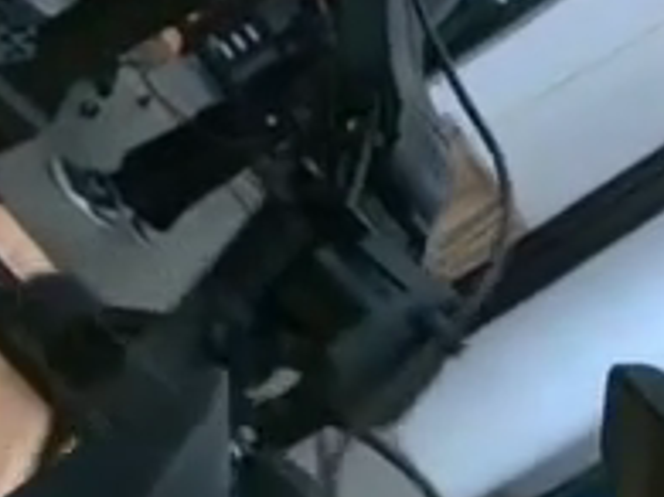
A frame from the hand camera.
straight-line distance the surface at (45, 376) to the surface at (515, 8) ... 4.44 m.
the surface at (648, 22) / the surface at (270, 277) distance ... 4.90 m.
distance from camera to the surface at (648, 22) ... 5.08 m.
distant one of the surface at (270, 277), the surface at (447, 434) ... The surface at (447, 434).
